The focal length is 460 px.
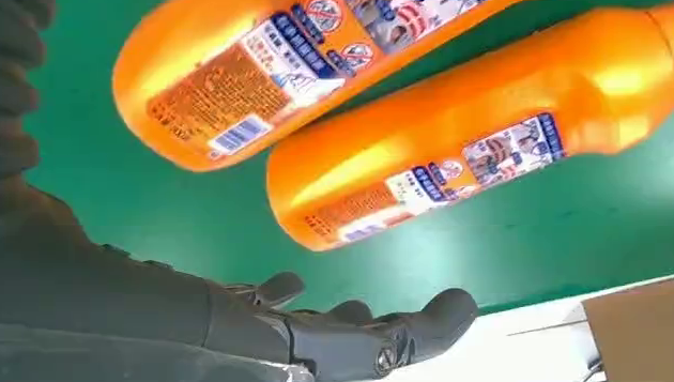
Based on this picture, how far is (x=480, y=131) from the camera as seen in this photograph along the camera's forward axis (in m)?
0.251

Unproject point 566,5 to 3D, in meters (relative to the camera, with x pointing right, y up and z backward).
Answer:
(0.125, 0.101, -0.246)

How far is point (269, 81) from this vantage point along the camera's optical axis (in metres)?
0.214

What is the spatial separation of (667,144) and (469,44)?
199 millimetres

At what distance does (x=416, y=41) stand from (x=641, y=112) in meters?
0.129

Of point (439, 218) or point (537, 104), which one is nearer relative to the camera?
point (537, 104)

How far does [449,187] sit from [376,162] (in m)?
0.049

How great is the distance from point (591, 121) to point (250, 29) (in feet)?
0.582

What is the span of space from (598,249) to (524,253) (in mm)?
82

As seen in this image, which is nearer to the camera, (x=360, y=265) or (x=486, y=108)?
(x=486, y=108)

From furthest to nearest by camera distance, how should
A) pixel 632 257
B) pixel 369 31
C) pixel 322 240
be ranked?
pixel 632 257, pixel 322 240, pixel 369 31

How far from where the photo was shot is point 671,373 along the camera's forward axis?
20.10 inches

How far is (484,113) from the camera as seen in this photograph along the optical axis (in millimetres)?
247

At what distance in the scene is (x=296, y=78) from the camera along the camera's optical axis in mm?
213

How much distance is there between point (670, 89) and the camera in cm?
22.7

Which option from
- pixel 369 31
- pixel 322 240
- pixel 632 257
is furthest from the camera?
pixel 632 257

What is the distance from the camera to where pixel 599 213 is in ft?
1.379

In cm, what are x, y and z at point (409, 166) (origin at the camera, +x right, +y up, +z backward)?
(4.3, 1.4, -27.0)

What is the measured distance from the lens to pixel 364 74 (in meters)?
0.216

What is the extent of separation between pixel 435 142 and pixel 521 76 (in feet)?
0.185

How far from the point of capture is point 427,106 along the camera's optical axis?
0.854 ft

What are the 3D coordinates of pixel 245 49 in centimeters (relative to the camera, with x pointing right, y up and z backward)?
(-3.9, 6.1, -20.1)
